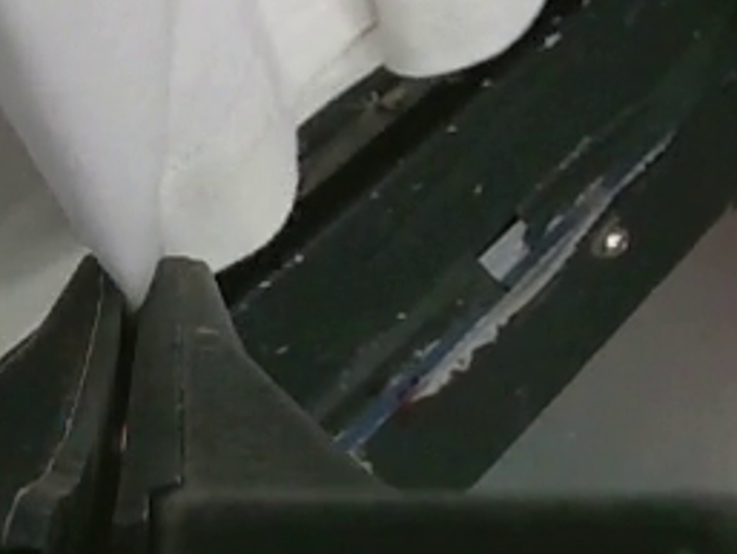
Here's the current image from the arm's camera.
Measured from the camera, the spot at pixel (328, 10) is 0.173 meters away.
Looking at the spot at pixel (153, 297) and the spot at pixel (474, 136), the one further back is the spot at pixel (474, 136).
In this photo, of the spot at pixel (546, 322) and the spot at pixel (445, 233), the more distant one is the spot at pixel (546, 322).
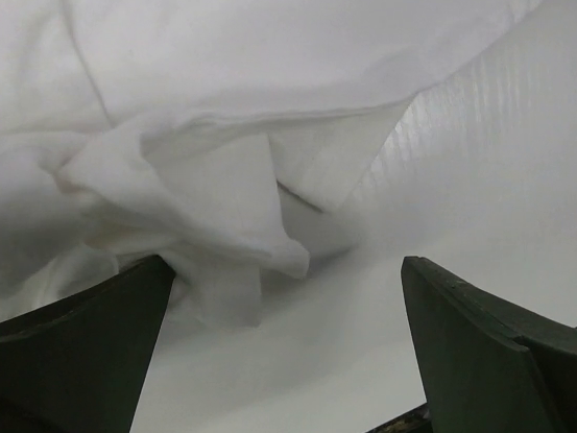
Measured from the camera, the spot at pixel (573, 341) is 0.073 meters away.
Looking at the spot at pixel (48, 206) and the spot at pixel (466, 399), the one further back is the spot at pixel (48, 206).
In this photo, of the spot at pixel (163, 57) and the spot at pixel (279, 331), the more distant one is the spot at pixel (279, 331).
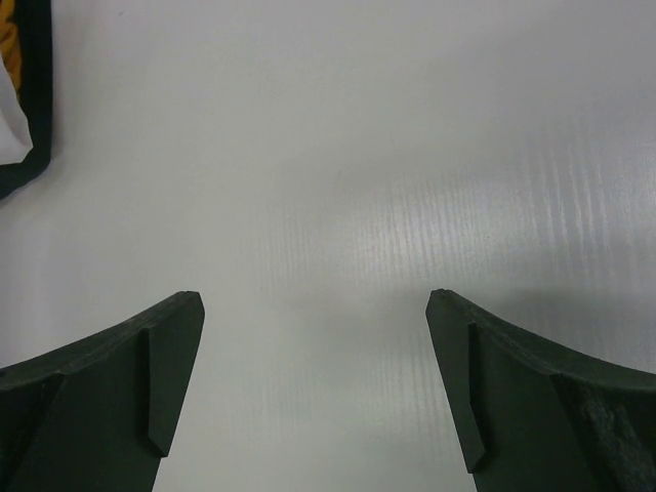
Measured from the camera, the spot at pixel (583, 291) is 0.161 meters away.
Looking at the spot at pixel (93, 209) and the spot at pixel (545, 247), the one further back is the spot at pixel (93, 209).
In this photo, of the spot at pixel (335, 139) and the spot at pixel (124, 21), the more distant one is the spot at pixel (124, 21).
